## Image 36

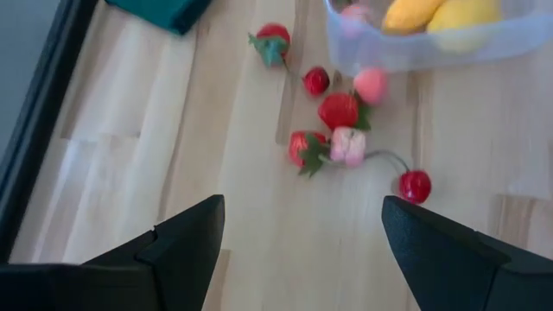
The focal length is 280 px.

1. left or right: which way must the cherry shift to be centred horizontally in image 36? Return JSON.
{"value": "left"}
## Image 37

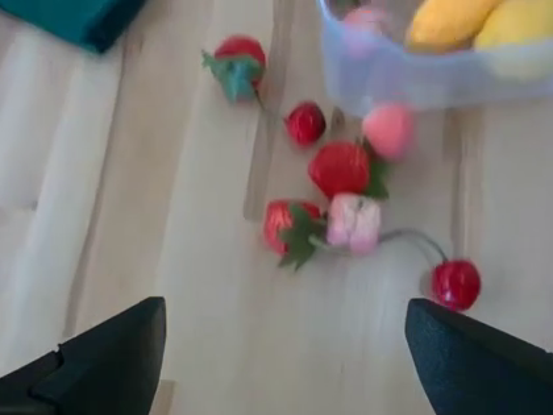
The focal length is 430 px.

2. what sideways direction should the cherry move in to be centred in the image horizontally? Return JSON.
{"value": "left"}
